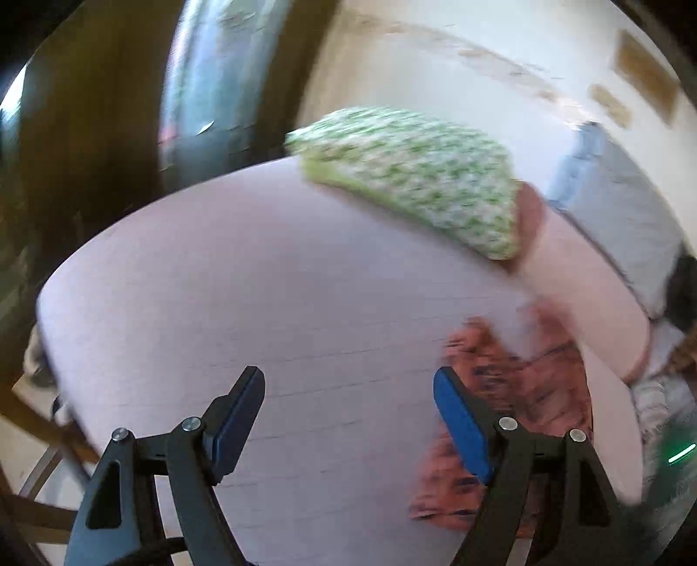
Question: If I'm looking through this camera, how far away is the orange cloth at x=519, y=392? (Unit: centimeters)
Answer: It's 29.6 cm away.

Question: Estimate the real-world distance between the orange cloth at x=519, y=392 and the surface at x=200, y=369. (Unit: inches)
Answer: 15.2 in or so.

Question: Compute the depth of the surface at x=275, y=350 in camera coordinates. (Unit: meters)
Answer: It's 0.270 m away.

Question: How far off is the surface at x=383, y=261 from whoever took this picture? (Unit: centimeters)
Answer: Somewhere near 44.9 cm.

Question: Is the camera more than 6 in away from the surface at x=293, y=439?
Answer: Yes

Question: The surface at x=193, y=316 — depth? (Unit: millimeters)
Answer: Approximately 262 mm.

